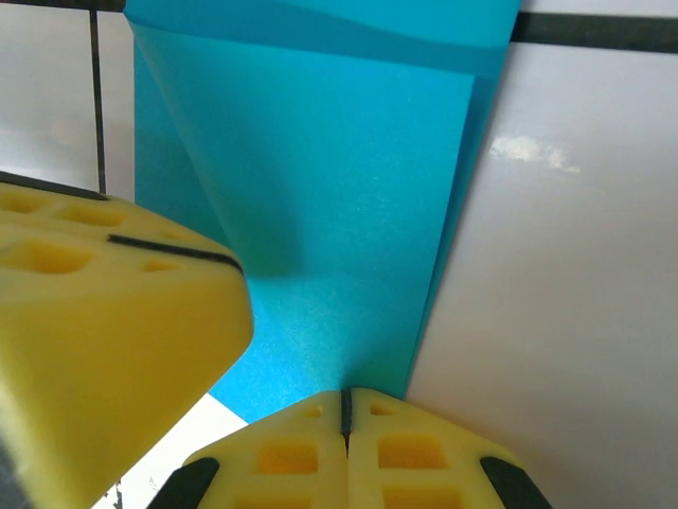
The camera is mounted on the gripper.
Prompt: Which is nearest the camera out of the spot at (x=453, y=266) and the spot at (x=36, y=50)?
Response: the spot at (x=453, y=266)

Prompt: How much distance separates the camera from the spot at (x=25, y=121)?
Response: 0.154 m

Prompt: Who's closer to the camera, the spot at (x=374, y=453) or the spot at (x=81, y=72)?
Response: the spot at (x=374, y=453)

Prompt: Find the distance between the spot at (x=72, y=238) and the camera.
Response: 0.065 m

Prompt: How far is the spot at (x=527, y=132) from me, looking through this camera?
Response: 0.063 m

